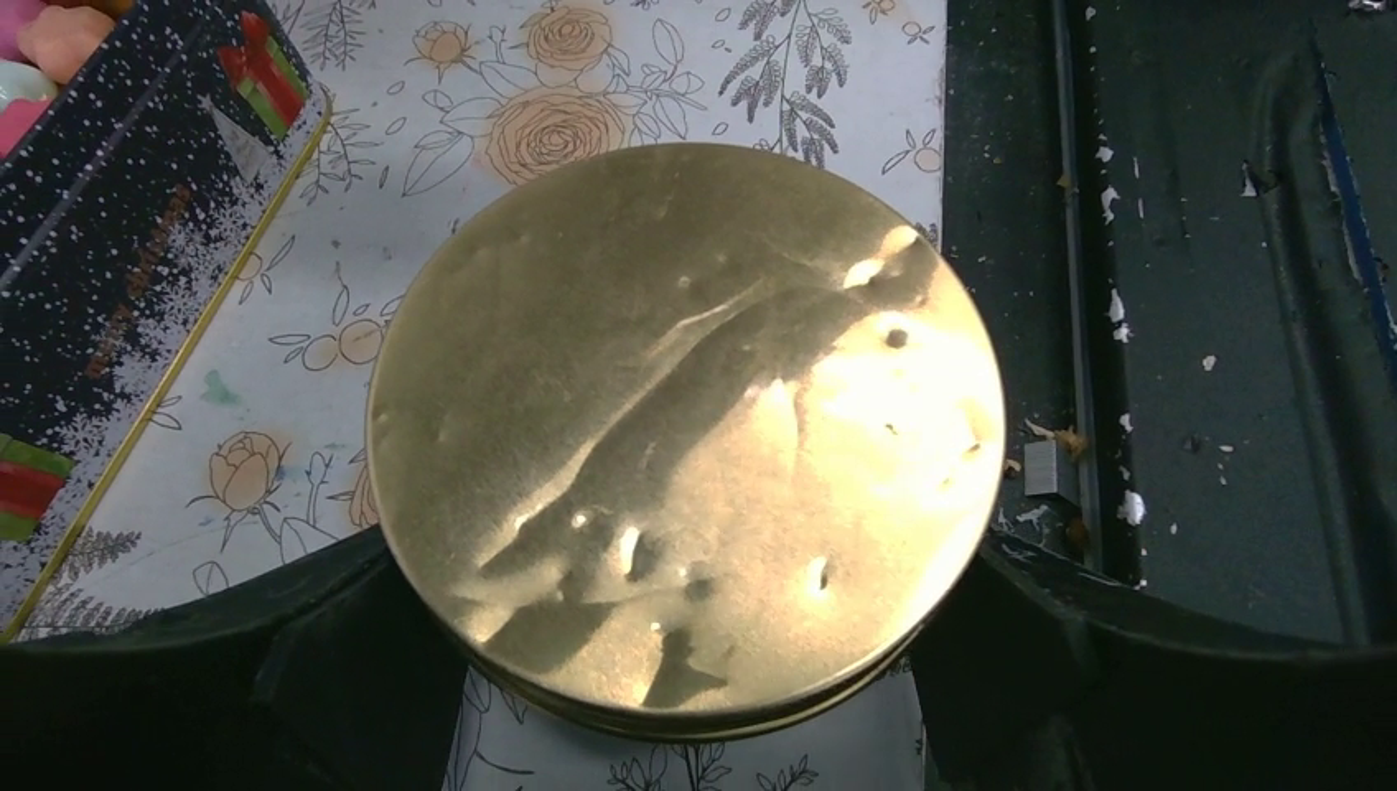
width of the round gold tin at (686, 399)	79 mm
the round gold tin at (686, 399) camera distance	89 mm
